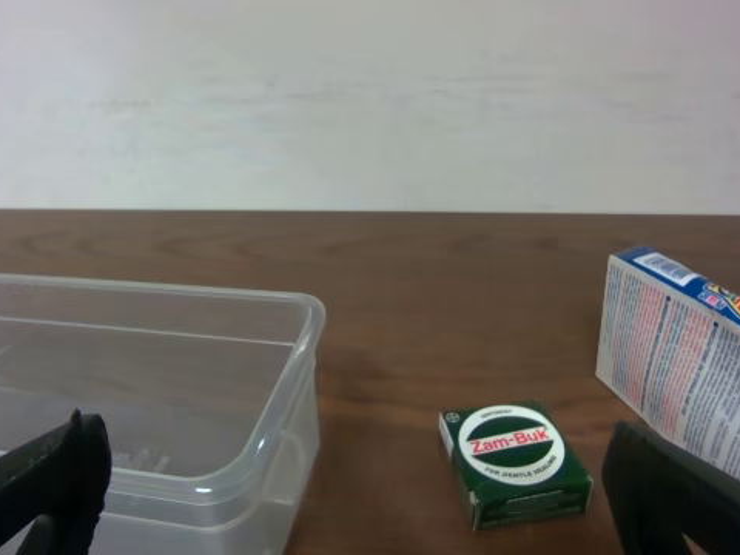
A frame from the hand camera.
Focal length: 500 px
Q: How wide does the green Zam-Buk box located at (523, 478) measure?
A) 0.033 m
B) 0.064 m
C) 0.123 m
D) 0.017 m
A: B) 0.064 m
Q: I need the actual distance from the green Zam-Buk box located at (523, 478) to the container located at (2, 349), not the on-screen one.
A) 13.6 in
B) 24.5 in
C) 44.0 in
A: A) 13.6 in
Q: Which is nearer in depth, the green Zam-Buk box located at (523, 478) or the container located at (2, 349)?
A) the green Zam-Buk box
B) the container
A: A) the green Zam-Buk box
